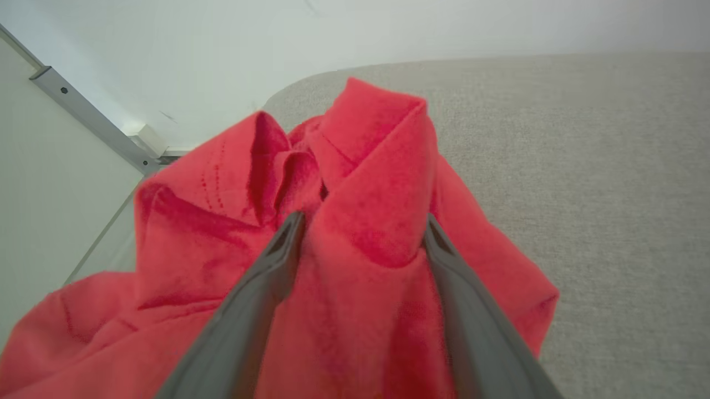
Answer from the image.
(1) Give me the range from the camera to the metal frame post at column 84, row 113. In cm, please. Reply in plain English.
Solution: From the viewpoint of this photo, the metal frame post at column 84, row 113 is 59.3 cm away.
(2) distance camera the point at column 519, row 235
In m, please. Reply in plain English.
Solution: The point at column 519, row 235 appears at a camera distance of 0.157 m.
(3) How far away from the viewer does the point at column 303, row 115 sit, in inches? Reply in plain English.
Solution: The point at column 303, row 115 sits 12.5 in from the camera.
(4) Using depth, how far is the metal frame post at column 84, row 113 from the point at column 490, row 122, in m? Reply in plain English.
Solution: The Euclidean distance from the metal frame post at column 84, row 113 to the point at column 490, row 122 measures 0.848 m.
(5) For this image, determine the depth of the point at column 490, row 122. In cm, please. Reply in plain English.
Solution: Looking through the camera, the point at column 490, row 122 is about 22.4 cm away.
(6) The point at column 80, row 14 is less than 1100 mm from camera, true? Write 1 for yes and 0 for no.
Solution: 1
